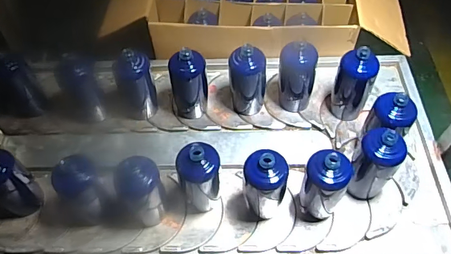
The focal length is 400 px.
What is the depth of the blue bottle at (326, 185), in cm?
76.5
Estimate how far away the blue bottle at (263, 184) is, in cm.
77.3
